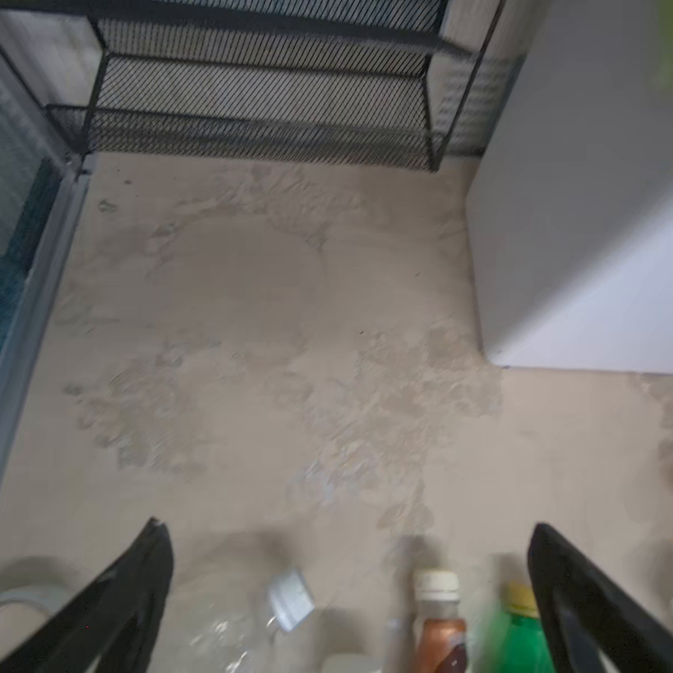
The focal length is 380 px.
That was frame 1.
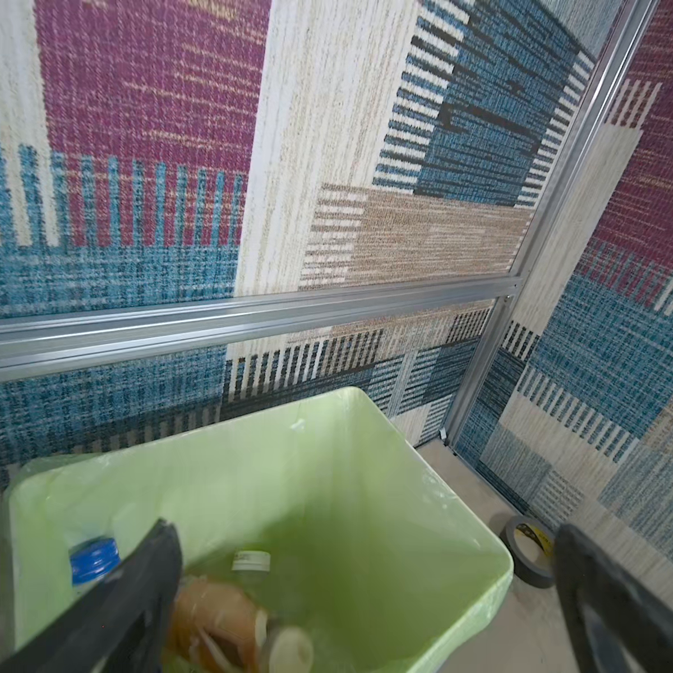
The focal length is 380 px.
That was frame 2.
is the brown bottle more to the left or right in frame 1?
right
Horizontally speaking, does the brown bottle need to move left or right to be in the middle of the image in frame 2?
right
